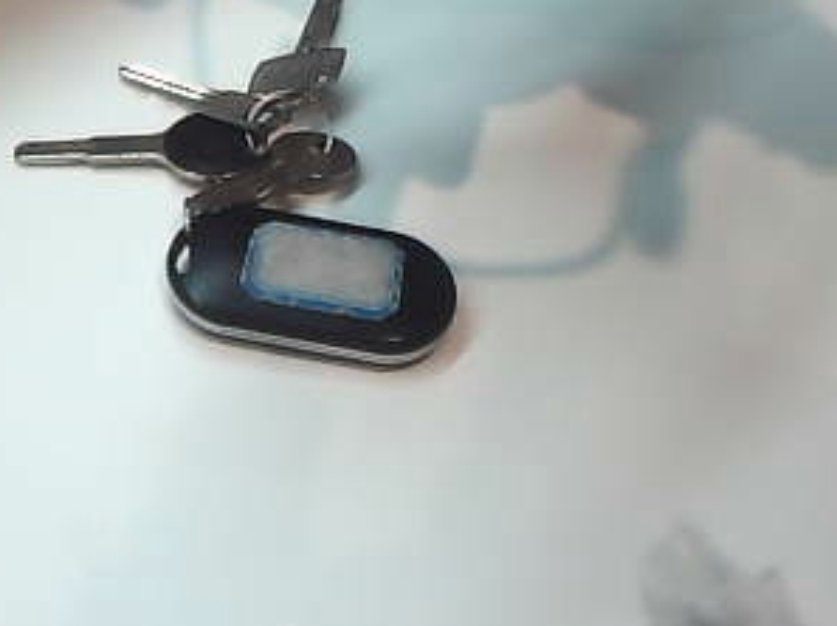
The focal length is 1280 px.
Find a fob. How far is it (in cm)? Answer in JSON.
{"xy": [271, 277], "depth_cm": 29.9}
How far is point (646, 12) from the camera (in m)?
0.391
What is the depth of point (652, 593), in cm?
27.0
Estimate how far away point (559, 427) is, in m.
0.295
